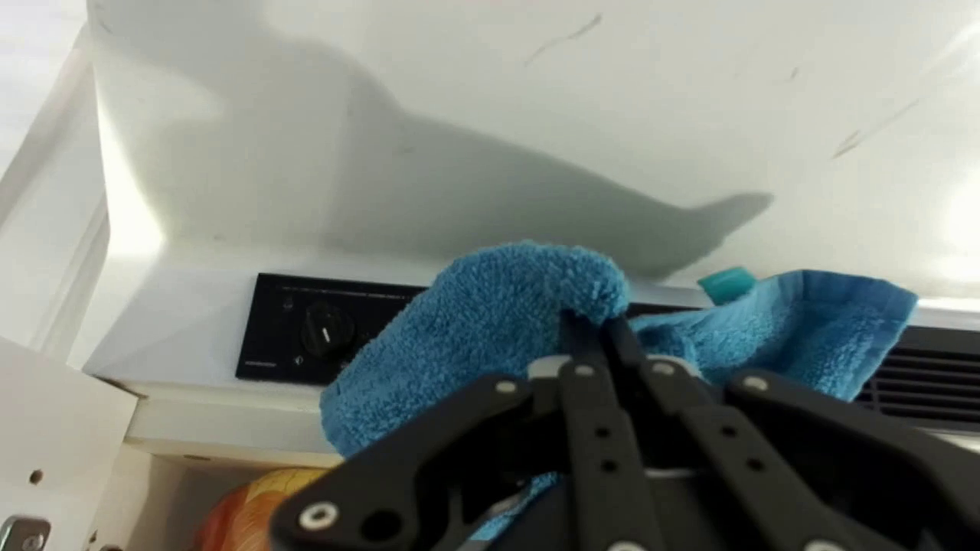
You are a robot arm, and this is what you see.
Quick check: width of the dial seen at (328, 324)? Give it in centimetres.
2.4 cm
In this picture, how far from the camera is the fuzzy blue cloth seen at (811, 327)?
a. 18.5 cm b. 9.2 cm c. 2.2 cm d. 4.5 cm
a. 18.5 cm
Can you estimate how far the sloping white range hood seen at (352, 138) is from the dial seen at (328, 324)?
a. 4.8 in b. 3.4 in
b. 3.4 in
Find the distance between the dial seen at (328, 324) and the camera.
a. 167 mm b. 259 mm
b. 259 mm
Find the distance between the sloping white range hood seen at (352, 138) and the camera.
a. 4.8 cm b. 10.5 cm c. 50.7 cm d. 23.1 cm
d. 23.1 cm
